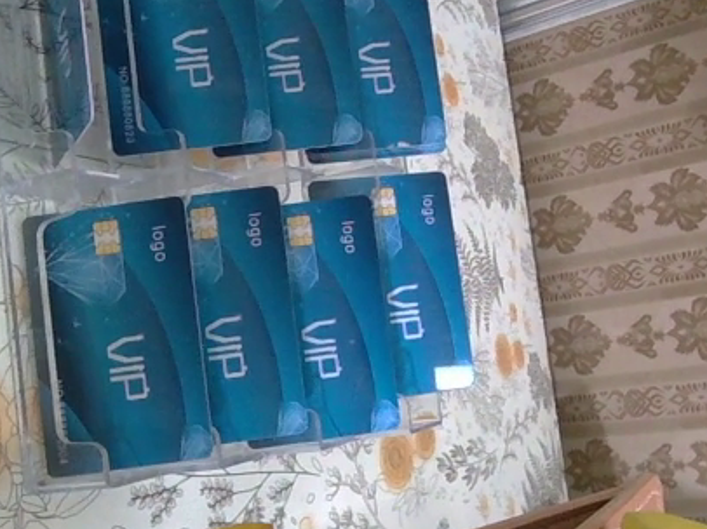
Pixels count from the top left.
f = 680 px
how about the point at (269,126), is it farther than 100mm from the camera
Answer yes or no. yes
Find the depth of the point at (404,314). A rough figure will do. It's 258mm away.
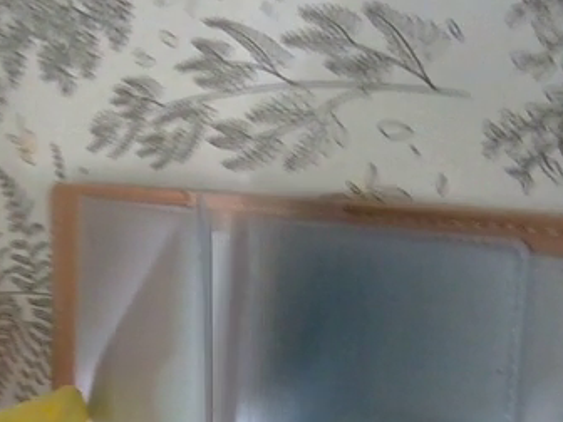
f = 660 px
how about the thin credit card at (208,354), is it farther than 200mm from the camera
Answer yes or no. no
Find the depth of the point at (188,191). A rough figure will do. It's 166mm away.
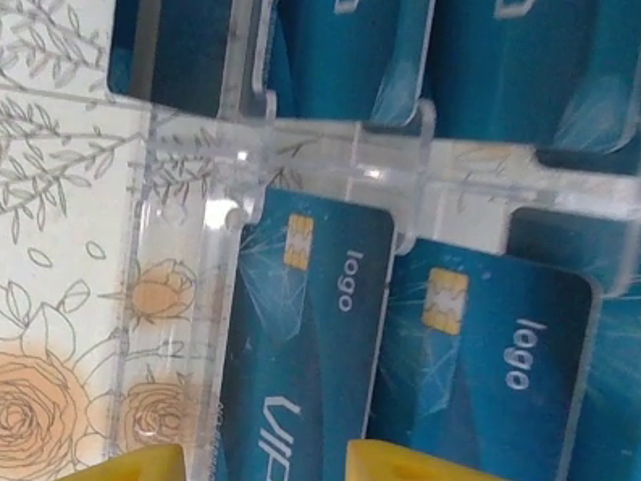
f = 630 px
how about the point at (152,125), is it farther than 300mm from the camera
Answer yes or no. no
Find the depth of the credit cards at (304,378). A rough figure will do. It's 129mm away.
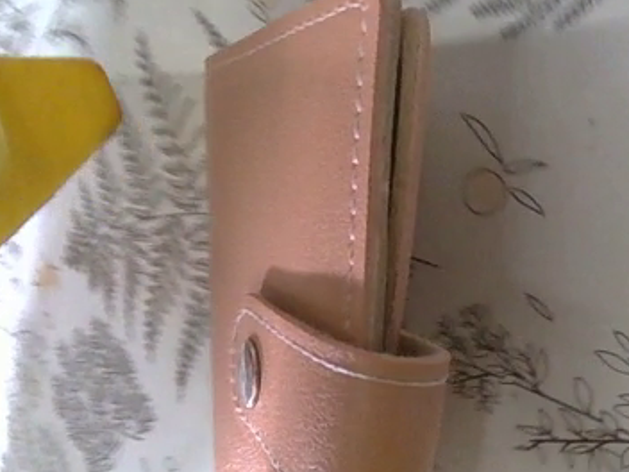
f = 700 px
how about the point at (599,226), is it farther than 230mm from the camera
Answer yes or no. no
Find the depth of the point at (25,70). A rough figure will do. It's 150mm away.
